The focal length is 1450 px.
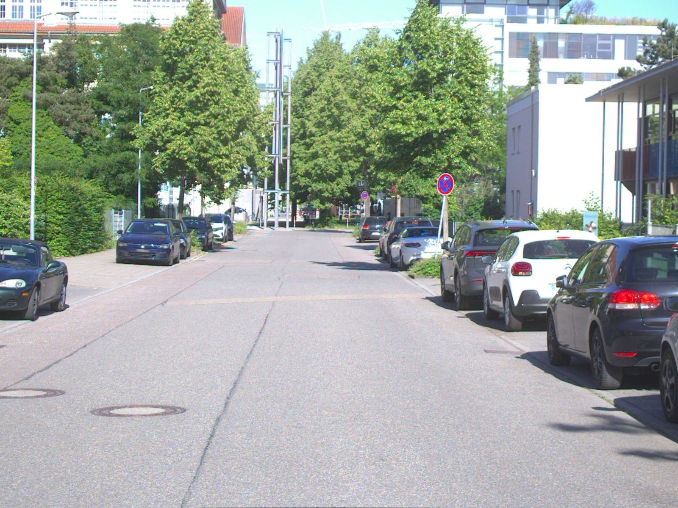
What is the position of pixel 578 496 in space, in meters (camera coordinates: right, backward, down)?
(1.42, -8.63, 1.43)

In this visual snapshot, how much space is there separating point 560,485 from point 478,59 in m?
32.5

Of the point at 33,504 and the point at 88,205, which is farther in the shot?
the point at 88,205

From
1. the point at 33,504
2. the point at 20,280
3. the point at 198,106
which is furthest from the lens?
the point at 198,106

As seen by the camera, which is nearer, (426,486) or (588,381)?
(426,486)

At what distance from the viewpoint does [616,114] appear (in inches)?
2952

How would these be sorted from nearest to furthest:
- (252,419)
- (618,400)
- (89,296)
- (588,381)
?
1. (252,419)
2. (618,400)
3. (588,381)
4. (89,296)

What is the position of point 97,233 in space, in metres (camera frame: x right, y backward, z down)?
(-8.62, -51.68, -0.74)

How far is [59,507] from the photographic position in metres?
8.04

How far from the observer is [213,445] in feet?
33.5

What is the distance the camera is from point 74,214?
49.4 m

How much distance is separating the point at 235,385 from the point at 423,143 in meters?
27.0

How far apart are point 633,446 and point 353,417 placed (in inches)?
91.2

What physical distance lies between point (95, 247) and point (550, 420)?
1611 inches

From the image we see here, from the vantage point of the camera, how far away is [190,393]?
1330 cm

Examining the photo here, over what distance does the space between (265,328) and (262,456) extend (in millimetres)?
11729

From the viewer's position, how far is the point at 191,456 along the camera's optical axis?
976 centimetres

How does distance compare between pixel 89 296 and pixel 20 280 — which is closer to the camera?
pixel 20 280

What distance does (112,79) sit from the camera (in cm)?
7434

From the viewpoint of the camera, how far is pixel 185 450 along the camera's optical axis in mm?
9955

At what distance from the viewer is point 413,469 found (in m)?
9.37

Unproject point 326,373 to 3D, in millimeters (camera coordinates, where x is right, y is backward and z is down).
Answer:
(-132, -15285, 1251)

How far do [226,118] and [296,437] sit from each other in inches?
1803
